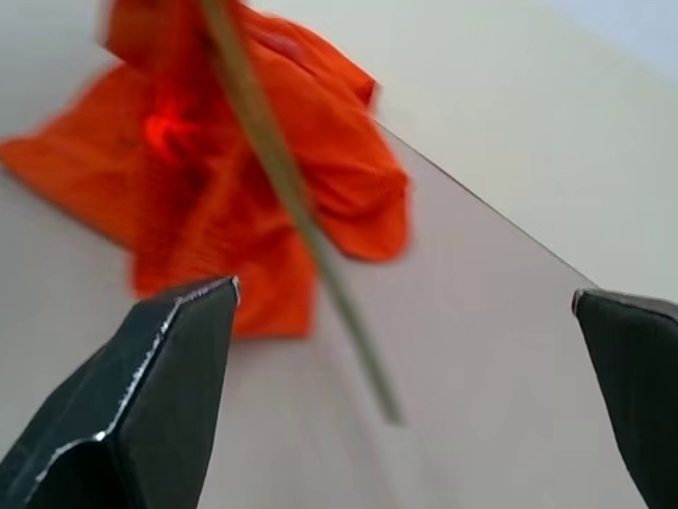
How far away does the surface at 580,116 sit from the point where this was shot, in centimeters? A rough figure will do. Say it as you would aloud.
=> fifty-two centimetres
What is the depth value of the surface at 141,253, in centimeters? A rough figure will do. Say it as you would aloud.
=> thirty centimetres
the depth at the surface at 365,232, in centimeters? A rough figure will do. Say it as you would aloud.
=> thirty-seven centimetres
